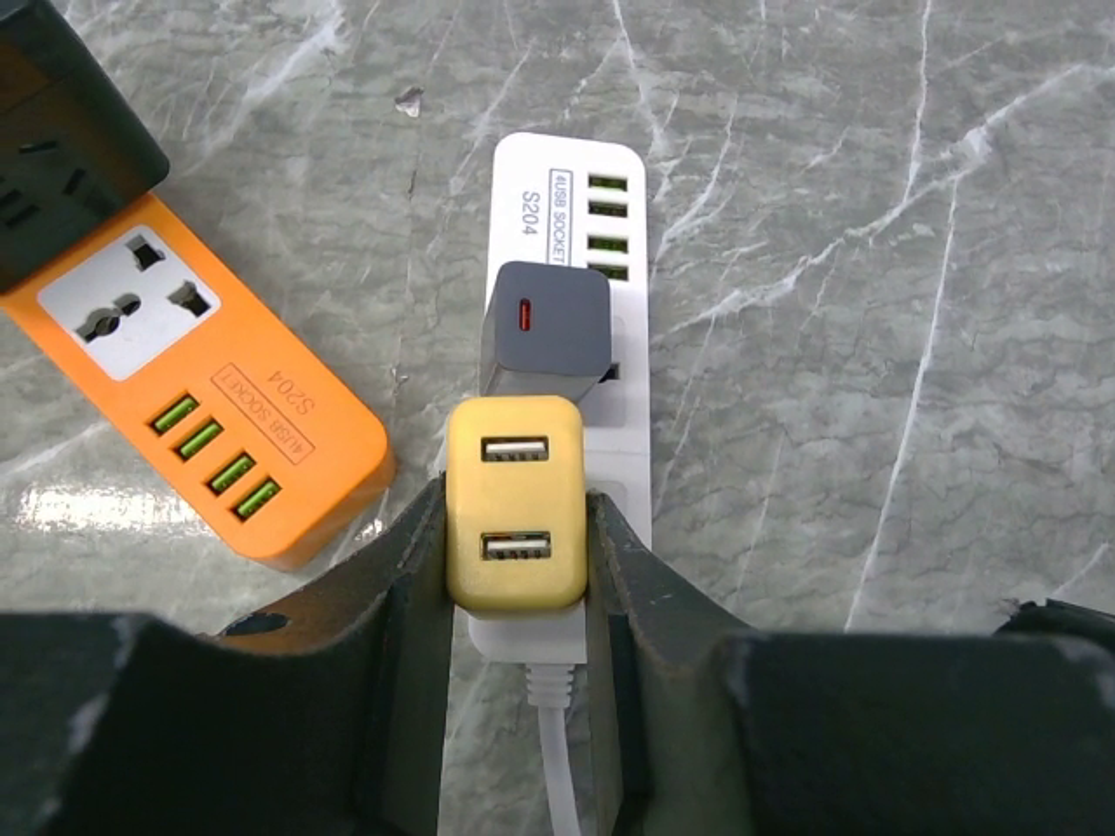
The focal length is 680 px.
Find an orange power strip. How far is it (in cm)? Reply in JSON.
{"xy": [265, 443], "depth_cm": 17.6}
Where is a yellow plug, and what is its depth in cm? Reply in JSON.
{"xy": [516, 558], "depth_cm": 12.3}
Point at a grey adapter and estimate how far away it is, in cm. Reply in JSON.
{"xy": [547, 321], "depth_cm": 16.1}
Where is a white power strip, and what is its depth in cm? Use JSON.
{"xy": [563, 192], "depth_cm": 21.0}
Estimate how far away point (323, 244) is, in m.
0.226
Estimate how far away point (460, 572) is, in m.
0.119
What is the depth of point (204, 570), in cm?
19.4
